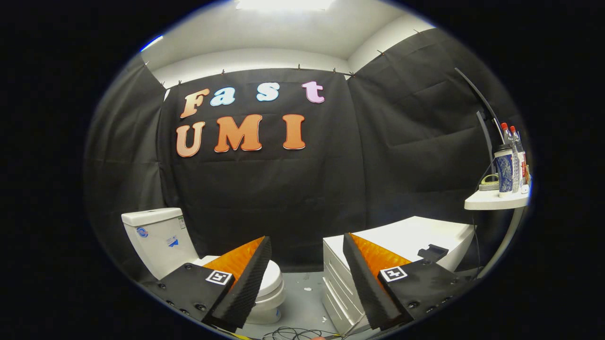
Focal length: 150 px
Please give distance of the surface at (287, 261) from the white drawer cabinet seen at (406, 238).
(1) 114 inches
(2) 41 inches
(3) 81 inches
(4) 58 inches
2

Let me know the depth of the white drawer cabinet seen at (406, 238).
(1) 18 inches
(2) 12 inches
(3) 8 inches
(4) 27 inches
1

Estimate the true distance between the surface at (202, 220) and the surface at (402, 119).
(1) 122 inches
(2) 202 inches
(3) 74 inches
3

